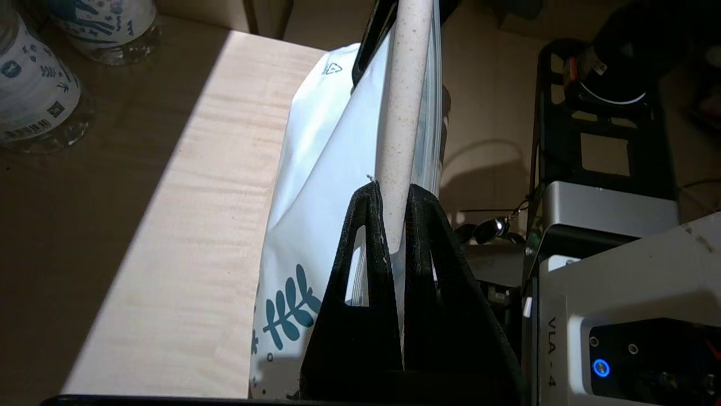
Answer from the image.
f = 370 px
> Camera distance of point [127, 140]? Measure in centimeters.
roughly 27.7 cm
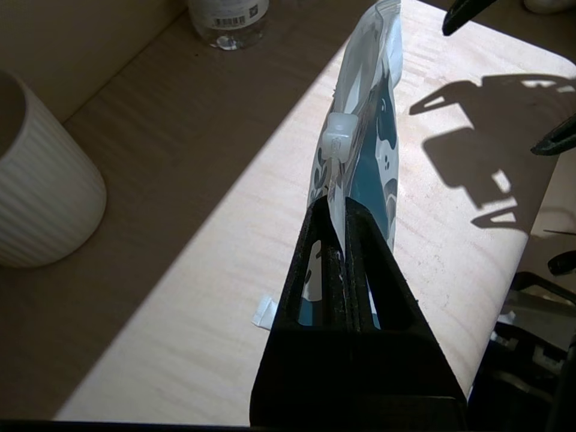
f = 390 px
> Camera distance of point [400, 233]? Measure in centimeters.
roughly 27.1 cm
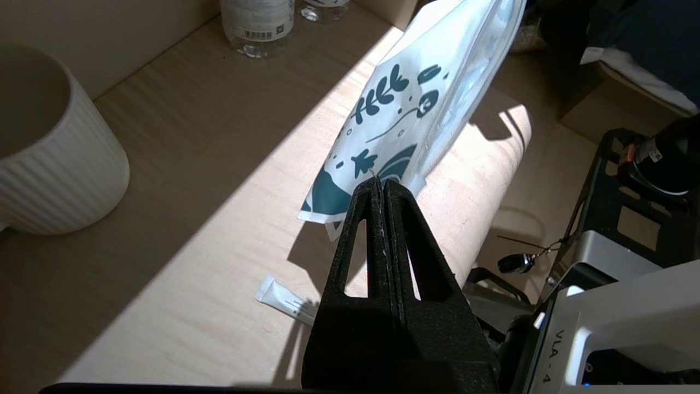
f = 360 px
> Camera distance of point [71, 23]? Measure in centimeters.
roughly 24.9 cm
